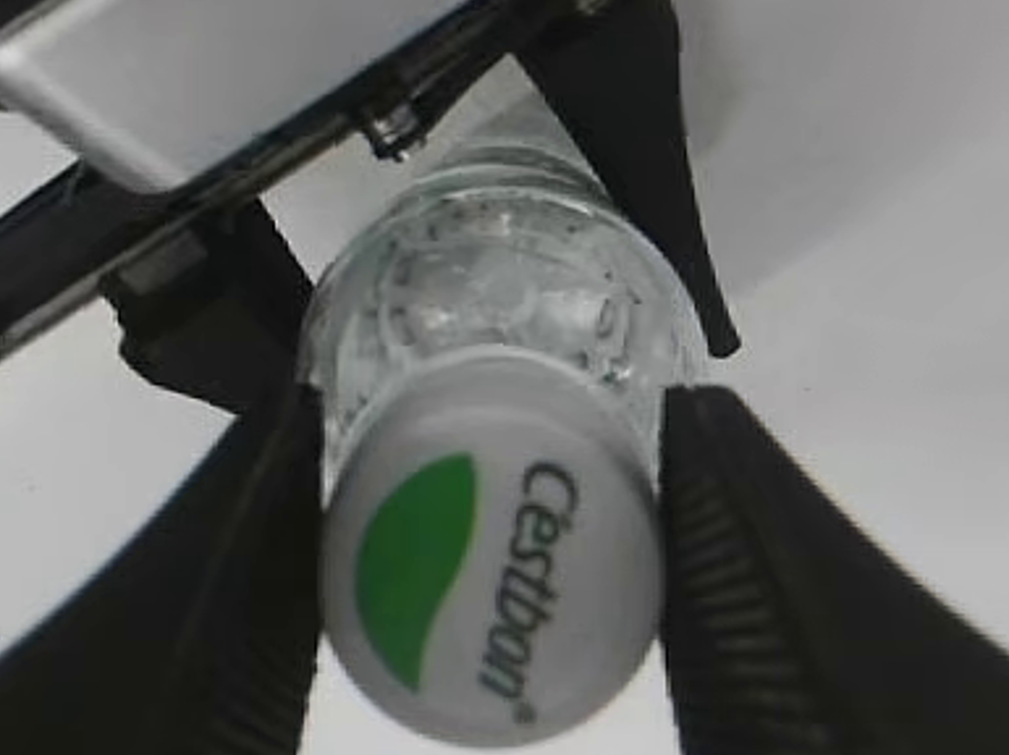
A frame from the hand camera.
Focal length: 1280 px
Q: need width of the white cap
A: 2.8 centimeters
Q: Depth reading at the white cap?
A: 10.4 centimeters
